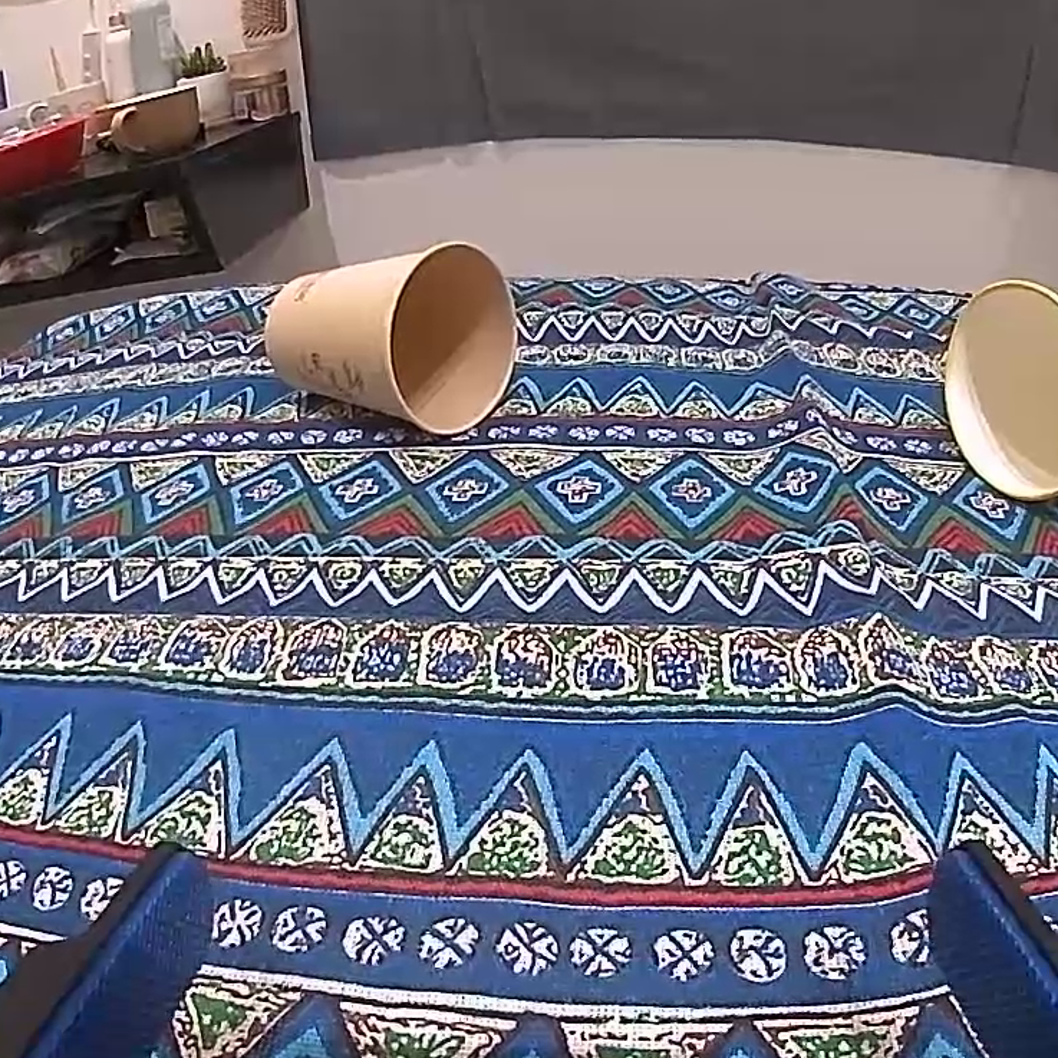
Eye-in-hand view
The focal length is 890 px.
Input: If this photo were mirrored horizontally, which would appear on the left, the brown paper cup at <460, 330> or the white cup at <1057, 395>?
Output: the white cup
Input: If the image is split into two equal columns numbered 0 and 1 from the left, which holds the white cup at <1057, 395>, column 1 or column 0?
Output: column 1
